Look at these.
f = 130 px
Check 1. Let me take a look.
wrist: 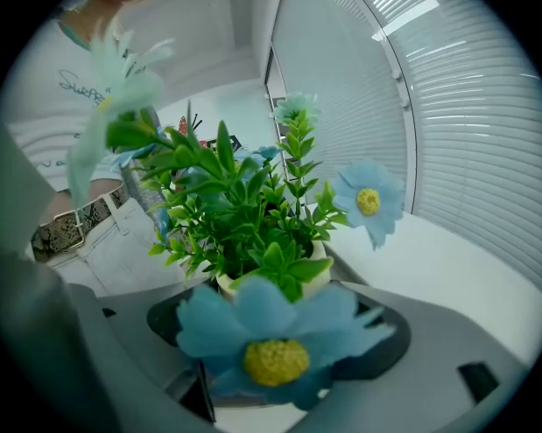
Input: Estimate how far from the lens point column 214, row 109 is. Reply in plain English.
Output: Looks like 175.9cm.
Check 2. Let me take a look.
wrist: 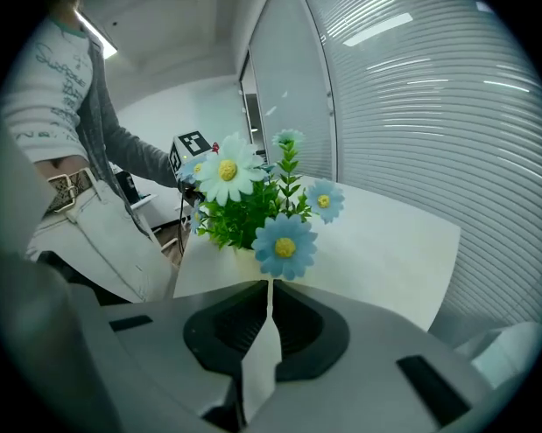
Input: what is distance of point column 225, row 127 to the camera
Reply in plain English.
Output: I'd estimate 201.3cm.
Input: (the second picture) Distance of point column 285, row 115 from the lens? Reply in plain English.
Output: Roughly 89.6cm.
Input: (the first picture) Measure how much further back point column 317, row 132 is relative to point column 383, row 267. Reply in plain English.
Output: 65.1cm, approximately.
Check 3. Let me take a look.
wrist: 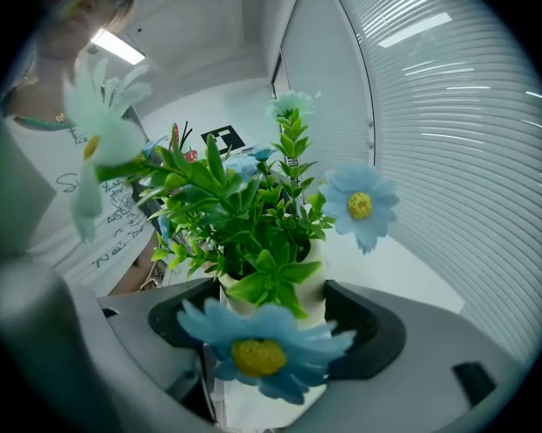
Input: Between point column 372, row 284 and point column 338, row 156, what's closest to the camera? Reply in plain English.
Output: point column 372, row 284
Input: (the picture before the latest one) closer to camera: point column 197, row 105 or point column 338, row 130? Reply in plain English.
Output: Closer: point column 338, row 130
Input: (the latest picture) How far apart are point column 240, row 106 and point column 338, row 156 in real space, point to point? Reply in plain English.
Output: Roughly 214.7cm.
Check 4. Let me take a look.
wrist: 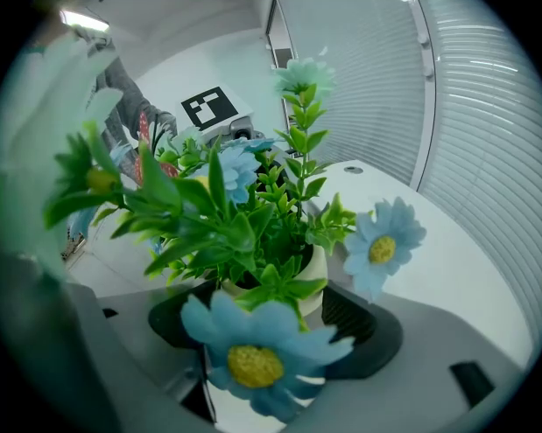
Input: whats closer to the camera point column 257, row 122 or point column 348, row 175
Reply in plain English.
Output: point column 348, row 175
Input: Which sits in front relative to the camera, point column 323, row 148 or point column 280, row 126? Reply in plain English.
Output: Point column 323, row 148, I think.
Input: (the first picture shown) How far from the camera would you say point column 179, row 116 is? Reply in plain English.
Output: It's roughly 172.9cm from the lens.
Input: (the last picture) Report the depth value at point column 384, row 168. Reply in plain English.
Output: Around 43.7cm.
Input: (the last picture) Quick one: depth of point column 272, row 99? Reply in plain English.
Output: Approximately 158.5cm.
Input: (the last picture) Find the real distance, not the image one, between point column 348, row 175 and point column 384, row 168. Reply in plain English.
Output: Looks like 24.3cm.
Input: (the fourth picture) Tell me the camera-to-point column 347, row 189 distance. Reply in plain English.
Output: I'd estimate 32.4cm.
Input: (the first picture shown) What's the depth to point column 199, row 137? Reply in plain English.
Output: Around 191.7cm.
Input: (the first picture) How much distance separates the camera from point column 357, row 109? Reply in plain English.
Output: It's roughly 42.6cm from the lens.
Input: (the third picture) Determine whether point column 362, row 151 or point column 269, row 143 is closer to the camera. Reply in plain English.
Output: Point column 362, row 151.
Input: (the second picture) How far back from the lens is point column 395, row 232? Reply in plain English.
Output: 21.1cm, roughly.
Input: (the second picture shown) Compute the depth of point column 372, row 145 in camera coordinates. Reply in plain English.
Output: 41.6cm.
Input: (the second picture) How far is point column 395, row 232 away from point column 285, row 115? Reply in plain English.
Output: They're about 108.5cm apart.
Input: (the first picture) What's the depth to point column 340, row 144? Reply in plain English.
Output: I'd say 64.5cm.
